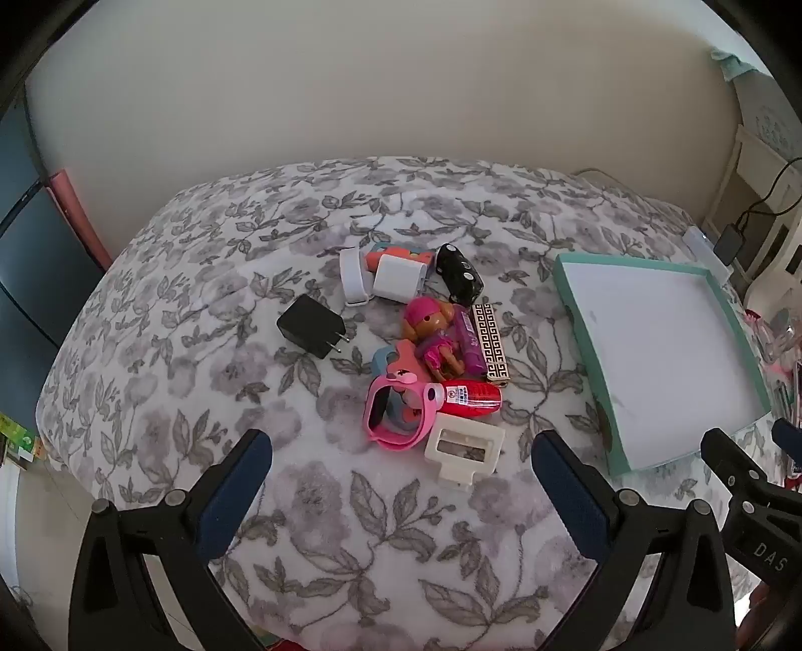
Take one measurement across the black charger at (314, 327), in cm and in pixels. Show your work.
Real span ≈ 4.5 cm
Opposite edges: (301, 348), (328, 307)
Span in the image = √((328 - 301)² + (348 - 307)²) = 49 px
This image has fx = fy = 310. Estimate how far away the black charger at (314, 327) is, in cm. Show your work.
Distance from the camera = focal length · real span / span in the image = 310 · 4.5 / 49 = 28.5 cm
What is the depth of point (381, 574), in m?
0.175
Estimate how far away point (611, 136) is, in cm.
38.7
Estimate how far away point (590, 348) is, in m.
0.232
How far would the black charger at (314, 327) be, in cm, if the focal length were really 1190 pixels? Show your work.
Distance from the camera = focal length · real span / span in the image = 1190 · 4.5 / 49 = 109.3 cm
